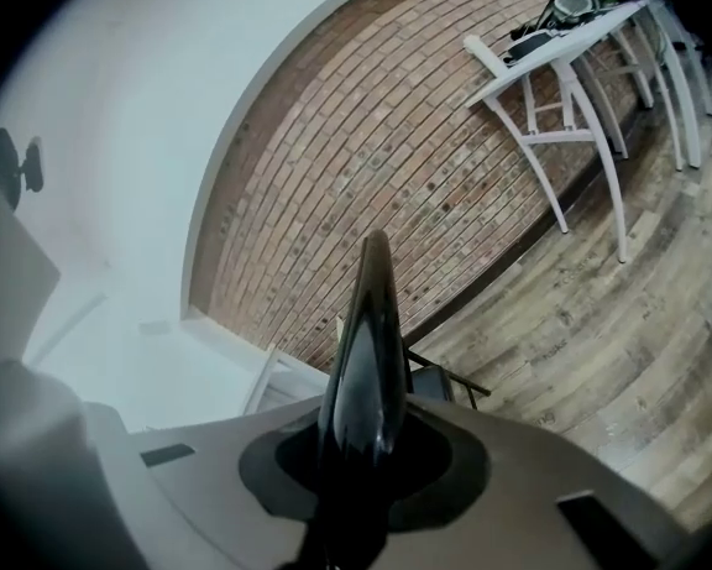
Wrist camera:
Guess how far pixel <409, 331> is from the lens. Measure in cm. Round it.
Maybe 109 cm.
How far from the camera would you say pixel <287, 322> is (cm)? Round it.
It's 113 cm away.
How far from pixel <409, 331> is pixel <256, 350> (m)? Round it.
Around 1.12 m, point to point.
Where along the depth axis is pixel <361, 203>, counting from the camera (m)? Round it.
Roughly 0.77 m from the viewpoint.
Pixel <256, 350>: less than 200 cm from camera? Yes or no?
yes
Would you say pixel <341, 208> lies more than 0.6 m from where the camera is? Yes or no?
yes
